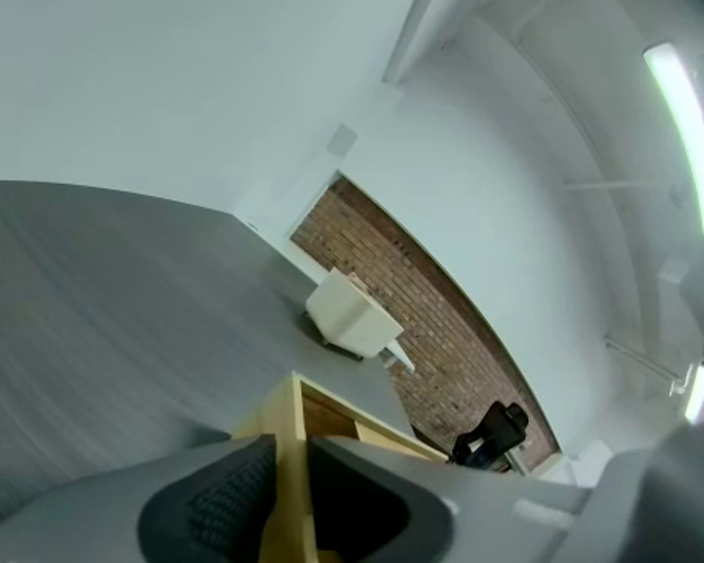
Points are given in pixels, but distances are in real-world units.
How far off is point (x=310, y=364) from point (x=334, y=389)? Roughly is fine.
Around 2 in.
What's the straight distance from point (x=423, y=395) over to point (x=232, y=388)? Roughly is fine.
That's roughly 95 in.
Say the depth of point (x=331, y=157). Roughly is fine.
That's 62 in.
